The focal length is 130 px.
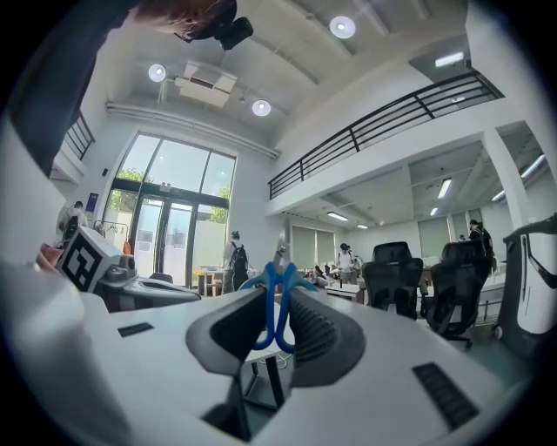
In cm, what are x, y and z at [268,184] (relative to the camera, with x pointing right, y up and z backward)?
(-45.6, 147.8, -493.8)

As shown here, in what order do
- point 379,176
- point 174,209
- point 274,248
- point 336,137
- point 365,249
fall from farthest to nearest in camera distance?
point 365,249
point 274,248
point 174,209
point 336,137
point 379,176

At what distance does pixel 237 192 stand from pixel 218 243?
173.3 cm

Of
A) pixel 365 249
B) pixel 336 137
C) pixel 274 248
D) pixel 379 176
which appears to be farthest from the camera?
pixel 365 249

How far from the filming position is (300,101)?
3.567m

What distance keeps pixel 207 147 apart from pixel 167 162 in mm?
1472

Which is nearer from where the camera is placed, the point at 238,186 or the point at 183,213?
the point at 183,213

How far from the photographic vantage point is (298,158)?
3890mm

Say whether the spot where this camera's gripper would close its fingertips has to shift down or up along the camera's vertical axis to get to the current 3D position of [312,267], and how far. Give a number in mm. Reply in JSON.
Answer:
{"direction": "down", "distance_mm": 2054}

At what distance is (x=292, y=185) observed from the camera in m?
3.958

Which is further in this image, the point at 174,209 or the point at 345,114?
the point at 174,209

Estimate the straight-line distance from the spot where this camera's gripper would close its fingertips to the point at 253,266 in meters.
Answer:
4.243

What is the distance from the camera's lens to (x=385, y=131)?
5.950 feet

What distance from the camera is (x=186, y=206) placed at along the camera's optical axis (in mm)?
3377

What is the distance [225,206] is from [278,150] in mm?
2915

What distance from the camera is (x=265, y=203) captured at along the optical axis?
15.512ft

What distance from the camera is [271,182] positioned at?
15.832 ft

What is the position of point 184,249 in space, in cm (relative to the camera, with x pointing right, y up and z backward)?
(-269.8, -76.1, -315.9)

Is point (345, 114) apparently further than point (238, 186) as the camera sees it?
No

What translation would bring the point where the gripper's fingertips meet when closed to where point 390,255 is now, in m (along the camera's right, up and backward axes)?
(0.901, -0.217, -0.758)

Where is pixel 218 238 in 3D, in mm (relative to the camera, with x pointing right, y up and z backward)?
(-1909, -492, -3841)

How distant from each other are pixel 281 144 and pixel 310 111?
1.571 metres

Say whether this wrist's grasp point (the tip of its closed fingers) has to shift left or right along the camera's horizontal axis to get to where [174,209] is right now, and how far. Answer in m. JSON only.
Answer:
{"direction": "left", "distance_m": 3.020}

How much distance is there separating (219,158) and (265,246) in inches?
140.64

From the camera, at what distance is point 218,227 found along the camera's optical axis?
389.3 cm

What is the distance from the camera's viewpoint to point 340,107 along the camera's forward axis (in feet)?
8.633

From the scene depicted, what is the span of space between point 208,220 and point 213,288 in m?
2.000
